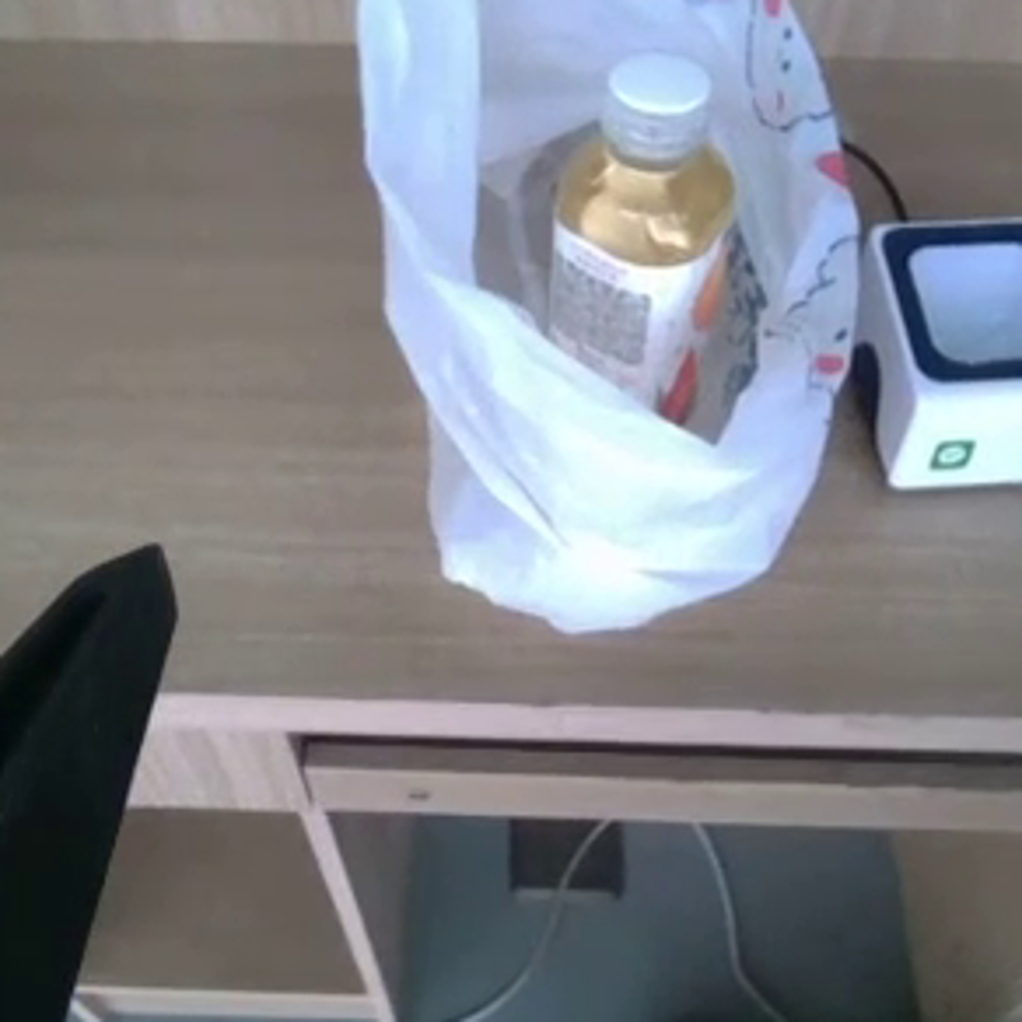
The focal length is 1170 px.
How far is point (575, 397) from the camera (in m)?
0.380
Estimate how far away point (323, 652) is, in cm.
48.5
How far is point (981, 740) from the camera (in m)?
0.482
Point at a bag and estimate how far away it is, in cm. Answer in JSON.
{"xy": [579, 432], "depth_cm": 38.6}
